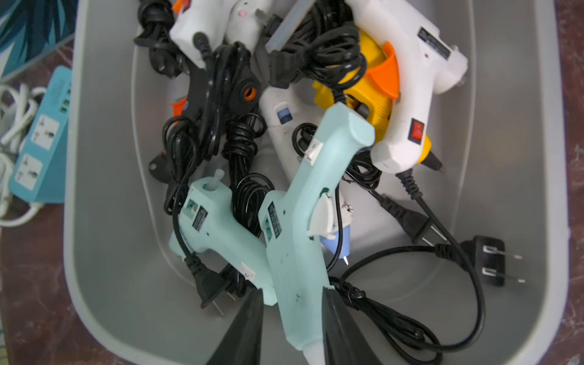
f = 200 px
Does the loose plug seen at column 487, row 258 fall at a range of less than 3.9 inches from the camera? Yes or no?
no
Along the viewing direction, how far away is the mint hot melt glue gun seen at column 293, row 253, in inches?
5.0 inches
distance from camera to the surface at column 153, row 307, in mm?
174 millimeters
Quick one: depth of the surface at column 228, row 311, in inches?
7.3 inches
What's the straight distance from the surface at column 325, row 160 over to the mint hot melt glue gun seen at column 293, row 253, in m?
0.058 meters
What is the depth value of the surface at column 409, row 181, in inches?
5.5 inches
